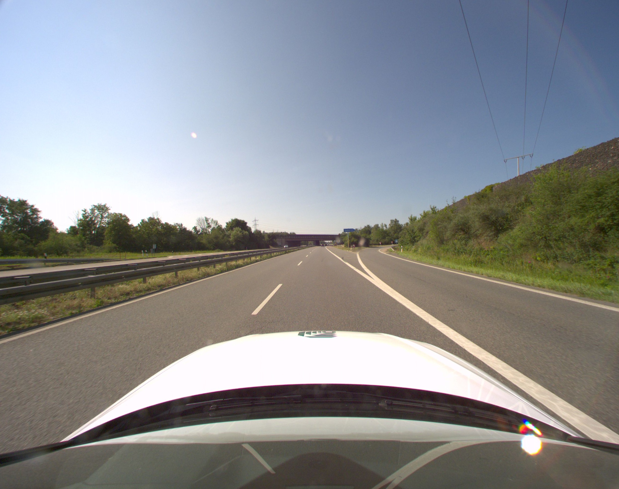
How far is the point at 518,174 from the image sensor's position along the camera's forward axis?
1977cm

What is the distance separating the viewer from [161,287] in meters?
8.47

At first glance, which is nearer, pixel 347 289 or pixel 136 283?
pixel 347 289

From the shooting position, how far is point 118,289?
27.6 ft

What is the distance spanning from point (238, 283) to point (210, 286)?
108cm

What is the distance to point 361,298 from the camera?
647 centimetres

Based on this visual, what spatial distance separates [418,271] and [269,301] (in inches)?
349

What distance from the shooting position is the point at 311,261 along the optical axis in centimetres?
2108

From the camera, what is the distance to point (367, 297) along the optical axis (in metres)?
6.56

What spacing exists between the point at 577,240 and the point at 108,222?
3773 inches

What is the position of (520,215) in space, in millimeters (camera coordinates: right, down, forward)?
(14987, -2007, 16761)

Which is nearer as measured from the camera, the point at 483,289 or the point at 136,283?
the point at 483,289

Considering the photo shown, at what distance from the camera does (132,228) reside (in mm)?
74621

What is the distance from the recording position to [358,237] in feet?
249

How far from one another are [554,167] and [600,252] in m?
7.43

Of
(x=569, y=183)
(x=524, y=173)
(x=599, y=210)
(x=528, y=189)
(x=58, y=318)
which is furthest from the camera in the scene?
(x=524, y=173)

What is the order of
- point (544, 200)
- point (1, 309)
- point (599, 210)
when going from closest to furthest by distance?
point (1, 309), point (599, 210), point (544, 200)

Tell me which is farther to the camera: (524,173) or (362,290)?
(524,173)

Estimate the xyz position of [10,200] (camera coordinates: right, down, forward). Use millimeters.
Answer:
(-74552, -10416, 56851)

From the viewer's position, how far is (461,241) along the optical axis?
22230 millimetres

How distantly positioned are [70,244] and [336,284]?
73.5 meters

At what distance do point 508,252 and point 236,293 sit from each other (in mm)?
16194

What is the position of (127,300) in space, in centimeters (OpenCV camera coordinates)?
(-526, 160, 655)
